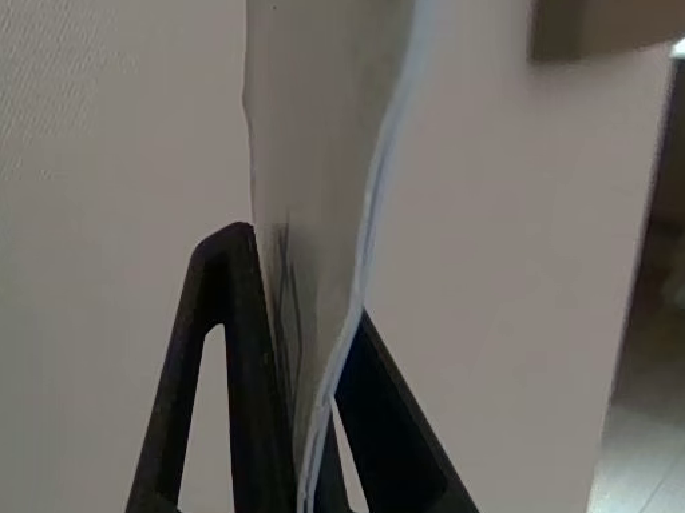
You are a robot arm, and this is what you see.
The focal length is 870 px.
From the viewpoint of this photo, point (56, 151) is 22 cm away.
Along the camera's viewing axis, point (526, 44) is 34 cm out.
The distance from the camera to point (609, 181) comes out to 42 cm.
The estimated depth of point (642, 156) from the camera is 43 cm.
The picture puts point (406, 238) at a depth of 33 cm.
